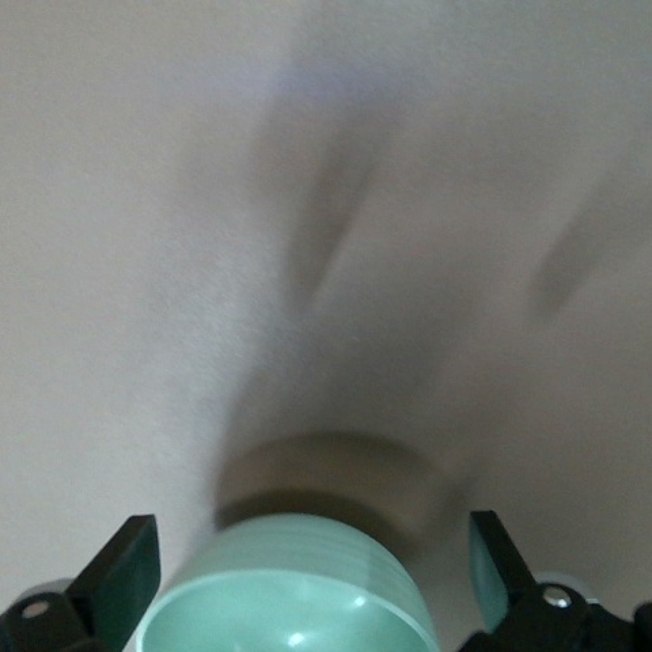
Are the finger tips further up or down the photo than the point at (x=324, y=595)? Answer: up
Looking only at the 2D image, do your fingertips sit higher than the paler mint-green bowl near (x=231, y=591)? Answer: yes
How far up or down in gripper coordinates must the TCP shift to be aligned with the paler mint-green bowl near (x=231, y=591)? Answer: down 8.3 cm
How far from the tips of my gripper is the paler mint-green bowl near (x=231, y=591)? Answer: 13.0 cm
